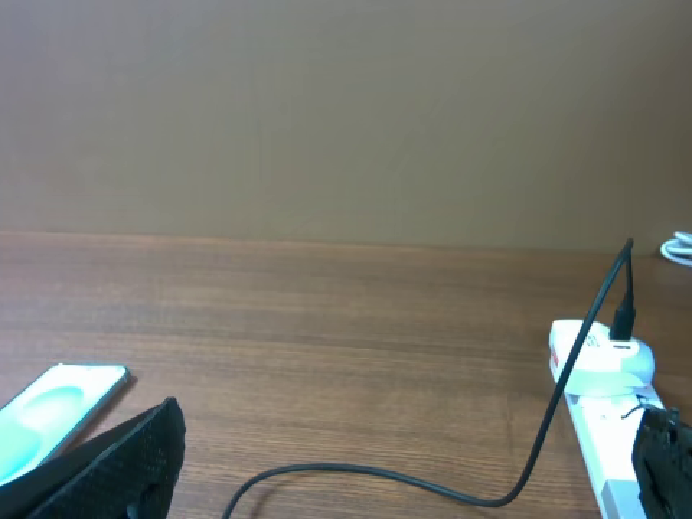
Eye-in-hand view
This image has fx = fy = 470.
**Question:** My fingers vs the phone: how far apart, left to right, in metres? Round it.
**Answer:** 0.27 meters to the left

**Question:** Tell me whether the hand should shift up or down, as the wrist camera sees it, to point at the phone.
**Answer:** Down

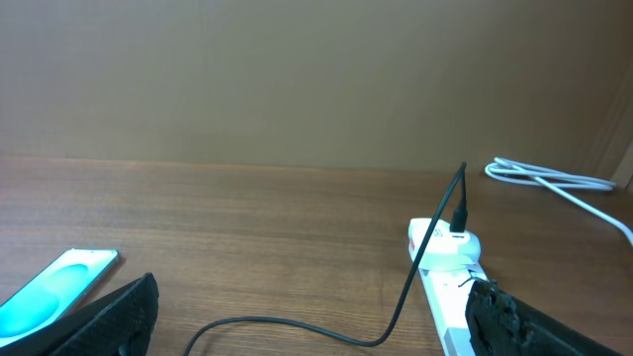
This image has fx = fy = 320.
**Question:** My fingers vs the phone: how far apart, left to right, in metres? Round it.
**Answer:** 0.26 meters to the left

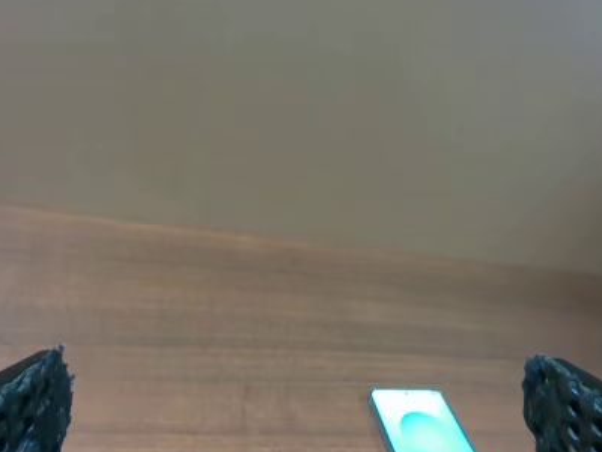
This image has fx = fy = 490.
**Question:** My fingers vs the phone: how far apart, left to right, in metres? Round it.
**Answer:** 0.10 meters to the right

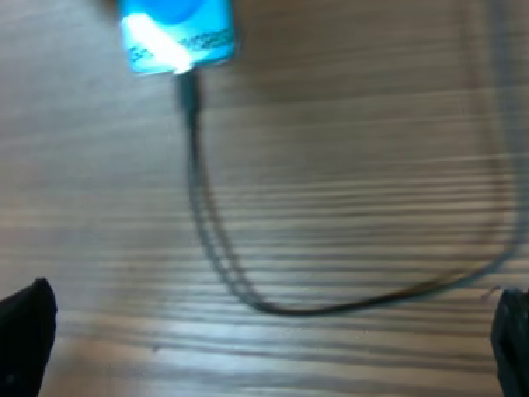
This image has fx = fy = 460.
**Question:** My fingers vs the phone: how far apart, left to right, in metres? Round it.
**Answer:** 0.06 meters to the left

